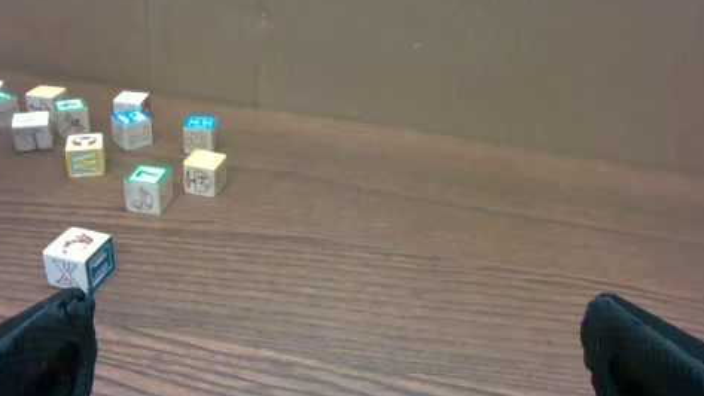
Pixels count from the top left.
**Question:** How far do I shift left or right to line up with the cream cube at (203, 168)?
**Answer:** left by 0.136m

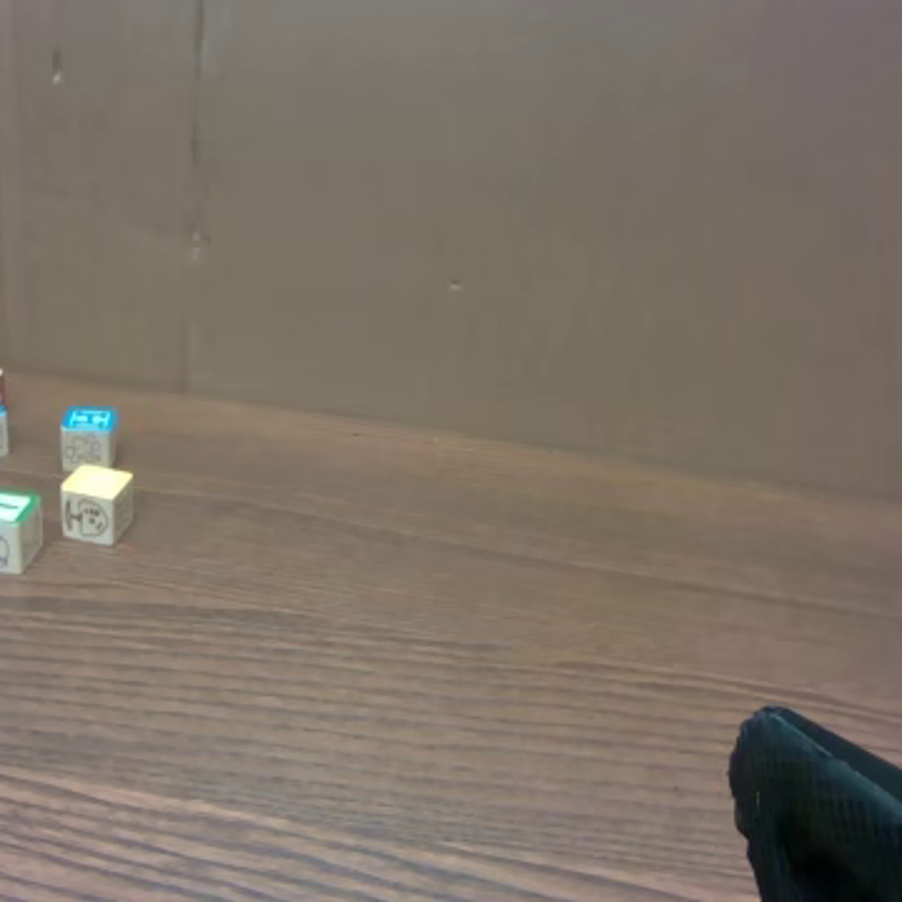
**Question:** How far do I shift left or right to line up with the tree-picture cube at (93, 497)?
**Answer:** left by 0.136m

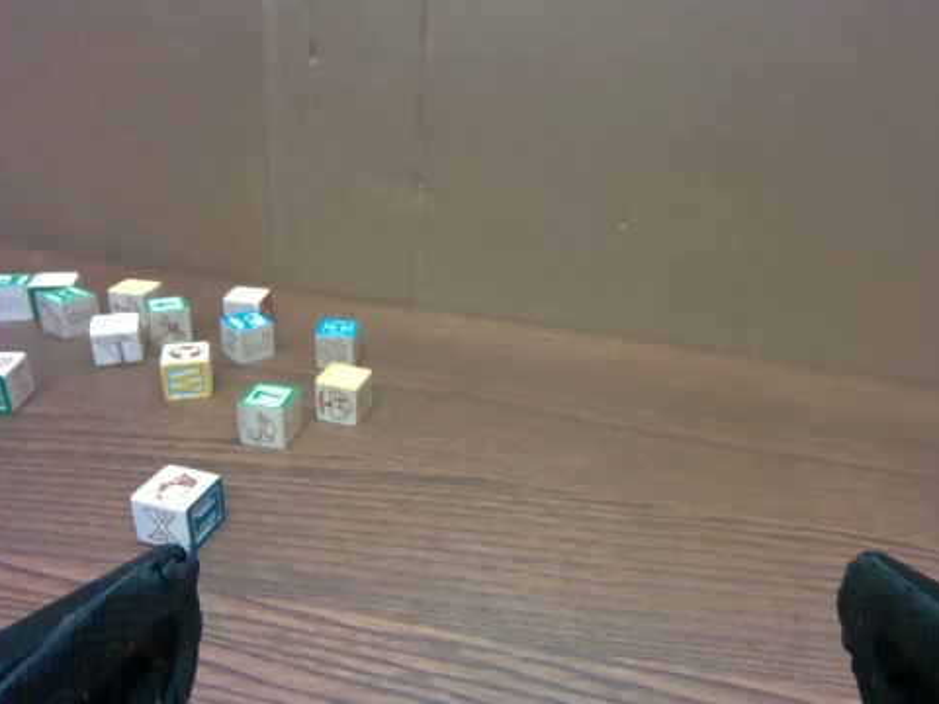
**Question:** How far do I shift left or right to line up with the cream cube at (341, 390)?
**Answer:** left by 0.137m

